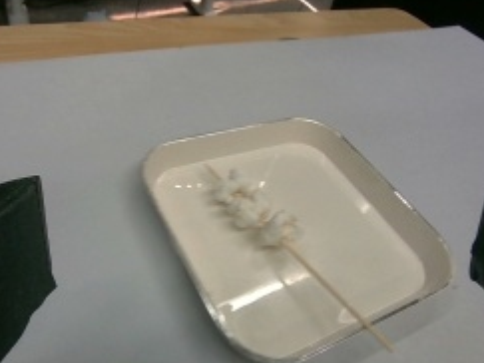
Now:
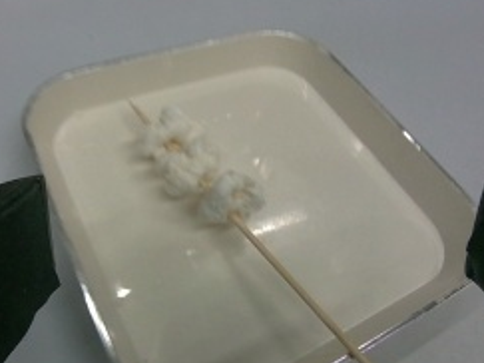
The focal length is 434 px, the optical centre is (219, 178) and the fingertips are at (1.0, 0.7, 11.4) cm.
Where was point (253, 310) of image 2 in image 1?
[296, 303]
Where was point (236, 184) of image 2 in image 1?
[285, 219]
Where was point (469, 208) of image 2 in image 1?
[441, 243]
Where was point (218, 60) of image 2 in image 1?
[265, 137]
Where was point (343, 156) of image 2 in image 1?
[352, 206]
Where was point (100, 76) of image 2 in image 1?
[185, 145]
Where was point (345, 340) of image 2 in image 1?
[361, 318]
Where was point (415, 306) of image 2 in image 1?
[405, 302]
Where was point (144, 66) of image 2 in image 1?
[217, 140]
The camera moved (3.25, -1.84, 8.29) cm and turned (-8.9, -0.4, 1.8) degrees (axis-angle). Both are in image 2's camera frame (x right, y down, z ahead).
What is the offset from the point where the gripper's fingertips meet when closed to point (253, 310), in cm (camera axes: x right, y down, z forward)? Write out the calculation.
Match in image 1: (296, 303)
Lens distortion: small
Without the rotation = (296, 303) rotated by (8.9, 0.4, -1.8) degrees = (299, 230)
Parallax in y = 230 - 310 = -80 px
Pixels from centre = 230 - 178 = 52 px
Depth = (focal length × move down - pixels from centre × move ahead) / parallax = (434 × (-1.84) - 52 × 8.29) / (-80) = (-798.56 - 431.08) / (-80) = -1229.64 / (-80) = 15.4 cm
Right of the camera = (x - centre x) × depth / focal length = (253 - 219) × 15.4 / 434 = 1.2 cm
Down from the camera = (y - centre y) × depth / focal length = (310 - 178) × 15.4 / 434 = 4.7 cm
Offset = (right, down, depth) - fingertips = (1.2, 4.7, 15.4) - (1.0, 0.7, 11.4) = (0.2, 4.0, 4.0) cm
Between the fingers? no
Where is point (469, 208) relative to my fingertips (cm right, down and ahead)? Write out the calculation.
Match in image 1: (441, 243)
Lens distortion: small
Without the rotation = (441, 243) rotated by (8.9, 0.4, -1.8) degrees = (444, 168)
Parallax in y = 168 - 208 = -40 px
Pixels from centre = 168 - 178 = -10 px
Depth = (focal length × move down - pixels from centre × move ahead) / parallax = (434 × (-1.84) - (-10) × 8.29) / (-40) = (-798.56 - (-82.9)) / (-40) = -715.66 / (-40) = 17.9 cm
Right of the camera = (x - centre x) × depth / focal length = (469 - 219) × 17.9 / 434 = 10.3 cm
Down from the camera = (y - centre y) × depth / focal length = (208 - 178) × 17.9 / 434 = 1.2 cm
Offset = (right, down, depth) - fingertips = (10.3, 1.2, 17.9) - (1.0, 0.7, 11.4) = (9.3, 0.5, 6.5) cm
Between the fingers? no
